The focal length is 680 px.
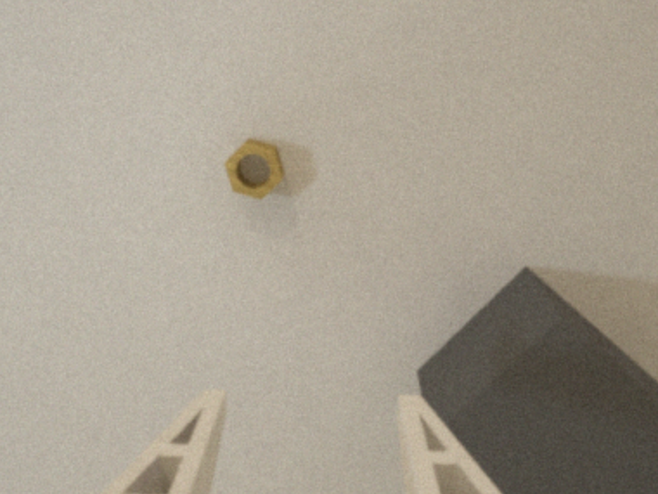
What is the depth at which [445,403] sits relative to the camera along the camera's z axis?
0.163 m

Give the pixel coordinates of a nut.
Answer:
[241,181]

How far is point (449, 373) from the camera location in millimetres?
172

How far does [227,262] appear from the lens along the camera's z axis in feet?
0.596

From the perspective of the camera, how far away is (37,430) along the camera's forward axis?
0.201 meters

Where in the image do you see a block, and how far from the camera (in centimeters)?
(634, 481), 16.0 centimeters

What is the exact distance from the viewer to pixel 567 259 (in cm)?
17.8

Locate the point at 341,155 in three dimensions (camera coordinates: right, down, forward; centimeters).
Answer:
(0.3, -2.3, 17.2)

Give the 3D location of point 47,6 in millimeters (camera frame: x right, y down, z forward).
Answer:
(-68, -58, 163)

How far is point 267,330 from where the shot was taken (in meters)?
0.187

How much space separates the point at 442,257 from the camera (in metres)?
0.179

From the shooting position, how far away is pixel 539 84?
0.164 m
